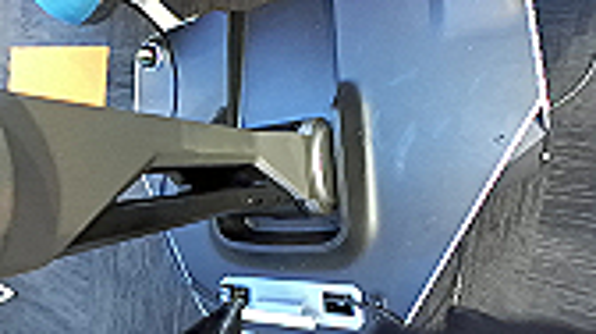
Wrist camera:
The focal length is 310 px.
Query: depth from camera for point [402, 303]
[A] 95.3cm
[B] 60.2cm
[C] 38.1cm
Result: [C]
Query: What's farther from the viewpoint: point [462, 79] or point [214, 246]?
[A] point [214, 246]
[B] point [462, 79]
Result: [A]
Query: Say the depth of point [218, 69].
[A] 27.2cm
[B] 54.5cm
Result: [B]
